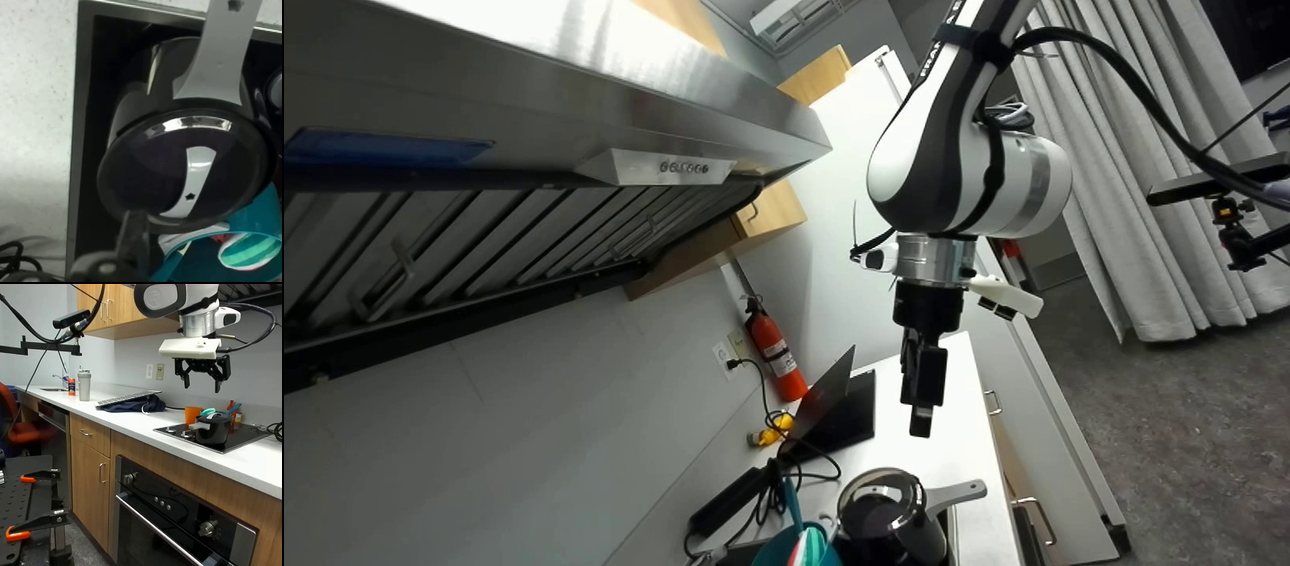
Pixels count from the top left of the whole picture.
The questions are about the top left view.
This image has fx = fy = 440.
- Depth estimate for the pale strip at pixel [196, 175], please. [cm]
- 26.7 centimetres
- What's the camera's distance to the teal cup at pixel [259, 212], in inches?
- 13.9 inches
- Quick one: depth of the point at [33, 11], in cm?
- 30.5 centimetres
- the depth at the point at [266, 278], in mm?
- 395 millimetres
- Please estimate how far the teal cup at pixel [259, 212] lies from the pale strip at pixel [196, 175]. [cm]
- 11.3 centimetres
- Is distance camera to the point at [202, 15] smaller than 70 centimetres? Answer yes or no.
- yes
